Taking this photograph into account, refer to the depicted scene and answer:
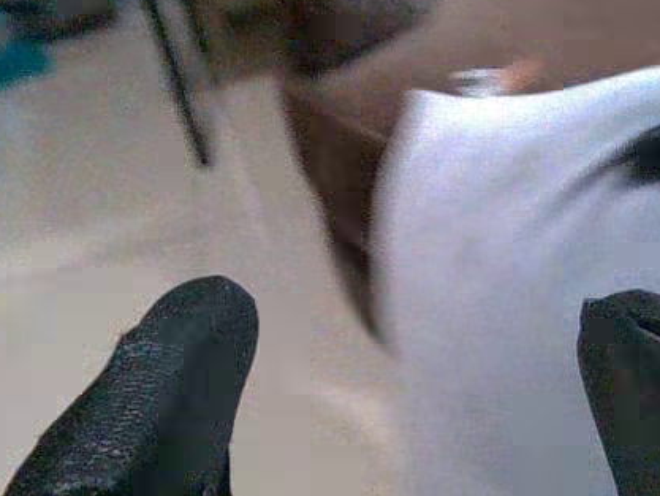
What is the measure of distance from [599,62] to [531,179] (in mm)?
132

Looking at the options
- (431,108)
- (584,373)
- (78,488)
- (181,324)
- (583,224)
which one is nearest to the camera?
(78,488)

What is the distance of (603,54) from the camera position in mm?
419

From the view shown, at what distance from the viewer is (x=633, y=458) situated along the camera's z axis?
81 mm

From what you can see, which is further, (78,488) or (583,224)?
(583,224)

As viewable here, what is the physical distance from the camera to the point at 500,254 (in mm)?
344

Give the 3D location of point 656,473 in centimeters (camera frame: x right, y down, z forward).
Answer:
(4.0, 2.7, 7.5)

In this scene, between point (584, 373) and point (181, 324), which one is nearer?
point (181, 324)

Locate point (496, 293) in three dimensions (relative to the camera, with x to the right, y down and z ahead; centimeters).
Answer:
(9.1, 2.5, 34.5)

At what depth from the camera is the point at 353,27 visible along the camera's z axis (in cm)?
52.3

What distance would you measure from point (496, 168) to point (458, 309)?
3.27 inches

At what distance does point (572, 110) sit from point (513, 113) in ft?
0.129

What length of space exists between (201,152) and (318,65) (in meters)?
0.630

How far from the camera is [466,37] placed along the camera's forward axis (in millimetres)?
495

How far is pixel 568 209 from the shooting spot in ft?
1.056

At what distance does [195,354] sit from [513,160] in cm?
31.0

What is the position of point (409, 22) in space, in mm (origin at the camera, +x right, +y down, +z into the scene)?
(67, -188, 540)

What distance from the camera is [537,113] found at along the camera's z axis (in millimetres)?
356

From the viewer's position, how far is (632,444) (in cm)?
8.2

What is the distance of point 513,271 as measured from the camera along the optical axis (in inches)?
13.28

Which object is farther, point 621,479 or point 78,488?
point 621,479

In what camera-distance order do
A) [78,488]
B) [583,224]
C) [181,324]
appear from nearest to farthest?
[78,488] < [181,324] < [583,224]

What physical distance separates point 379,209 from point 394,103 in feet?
0.310
